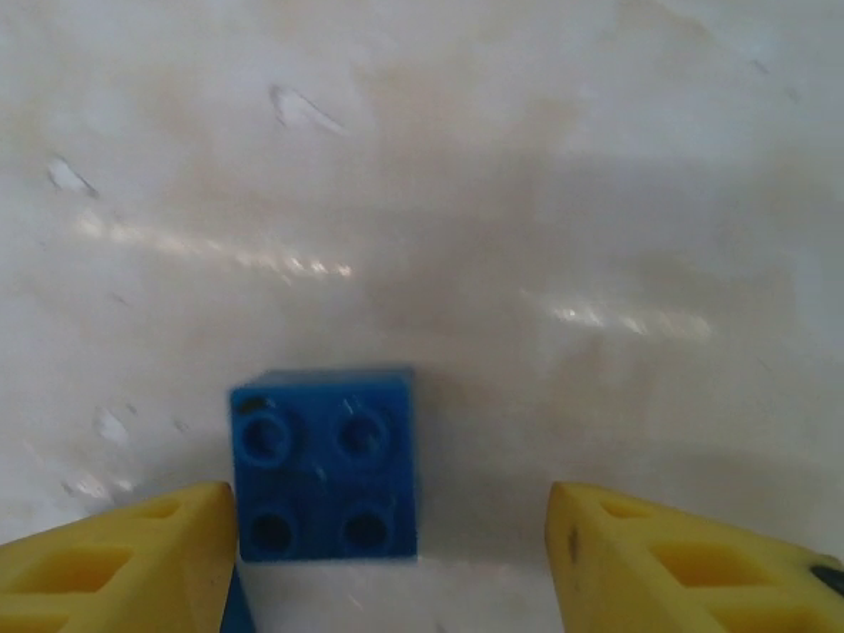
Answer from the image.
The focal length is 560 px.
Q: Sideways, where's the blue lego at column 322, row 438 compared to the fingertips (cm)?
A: 1.1 centimeters to the left
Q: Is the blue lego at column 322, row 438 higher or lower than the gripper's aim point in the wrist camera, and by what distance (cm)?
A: 1.1 centimeters up
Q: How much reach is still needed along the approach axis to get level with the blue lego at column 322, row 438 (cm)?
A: 0.5 centimeters
